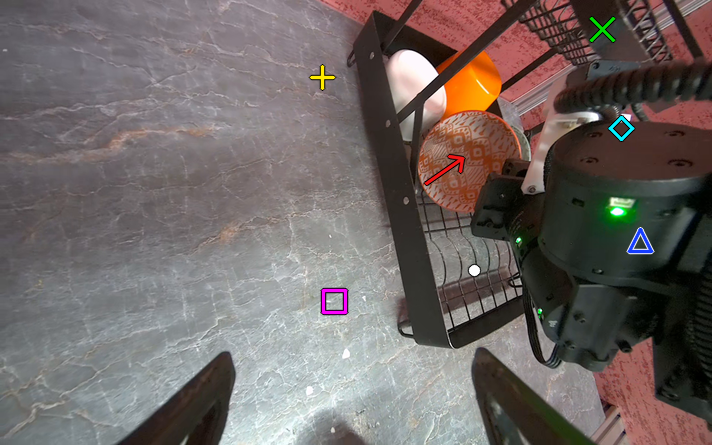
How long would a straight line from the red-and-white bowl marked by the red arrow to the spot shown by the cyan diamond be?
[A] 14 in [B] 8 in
B
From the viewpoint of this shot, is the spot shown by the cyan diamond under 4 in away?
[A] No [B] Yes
A
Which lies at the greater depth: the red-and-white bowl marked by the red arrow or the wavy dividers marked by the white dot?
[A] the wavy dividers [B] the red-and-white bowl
A
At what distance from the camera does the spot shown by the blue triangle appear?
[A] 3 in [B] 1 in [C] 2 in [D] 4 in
D
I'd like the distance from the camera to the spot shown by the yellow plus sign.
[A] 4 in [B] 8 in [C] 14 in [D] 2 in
C
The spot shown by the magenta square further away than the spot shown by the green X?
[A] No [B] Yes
B
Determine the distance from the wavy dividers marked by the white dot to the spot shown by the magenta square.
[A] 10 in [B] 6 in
A
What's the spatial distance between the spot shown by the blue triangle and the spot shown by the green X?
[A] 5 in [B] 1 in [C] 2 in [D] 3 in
A
